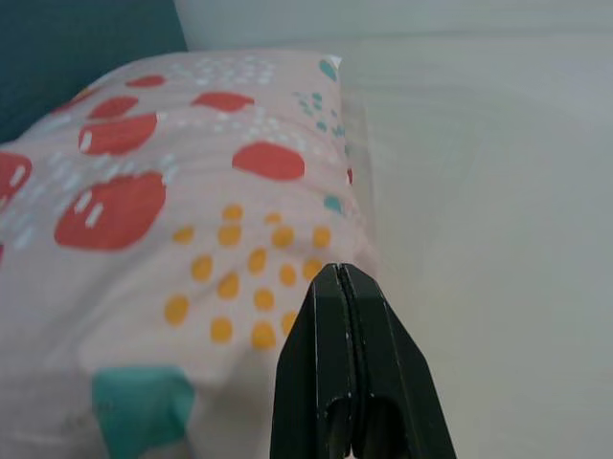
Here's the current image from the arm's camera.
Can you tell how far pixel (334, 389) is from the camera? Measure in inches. It's 2.6 inches away.
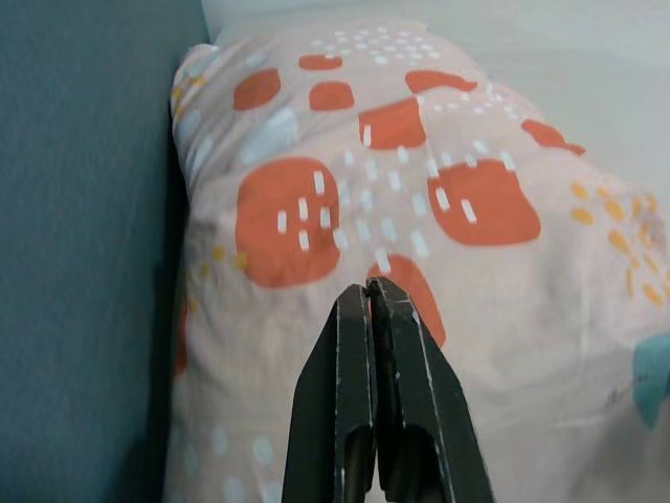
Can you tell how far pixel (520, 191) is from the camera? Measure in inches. It's 10.7 inches away.
